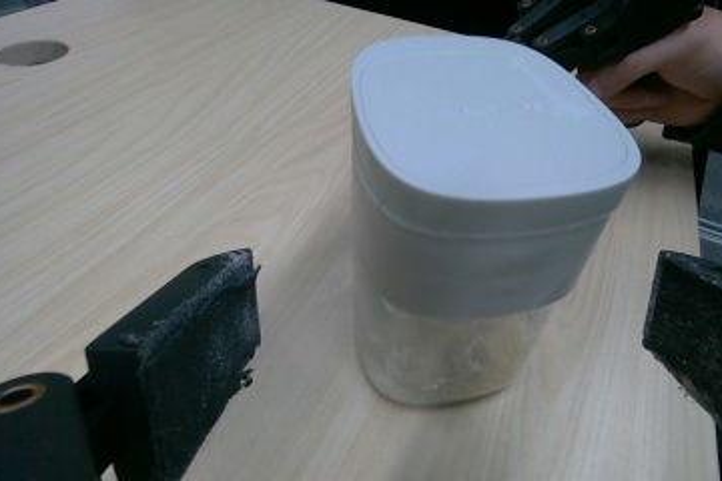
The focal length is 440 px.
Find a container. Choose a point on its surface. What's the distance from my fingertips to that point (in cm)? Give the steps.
Where the fingertips would meet: at (450, 269), depth ≈ 11.4 cm
Container: at (496, 157), depth ≈ 10.7 cm
Forward = object depth - fingertip depth = 10.7 - 11.4 = -0.7 cm
Right of the fingertips ≈ 1.1 cm
Down from the fingertips ≈ -2.8 cm
Distance = √(forward² + right² + down²) = √((-0.7)² + 1.1² + (-2.8)²) = 3.1 cm
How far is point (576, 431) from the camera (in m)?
0.177
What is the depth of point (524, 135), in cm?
11.4
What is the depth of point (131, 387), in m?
0.057
